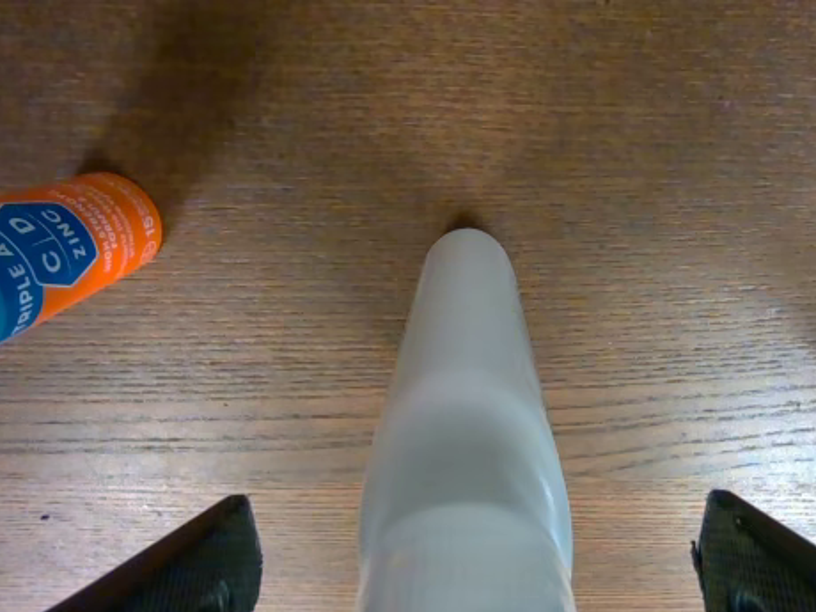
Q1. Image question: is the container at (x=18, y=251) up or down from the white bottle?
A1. up

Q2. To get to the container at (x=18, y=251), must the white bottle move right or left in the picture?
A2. left

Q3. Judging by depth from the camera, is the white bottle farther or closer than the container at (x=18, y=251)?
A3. closer

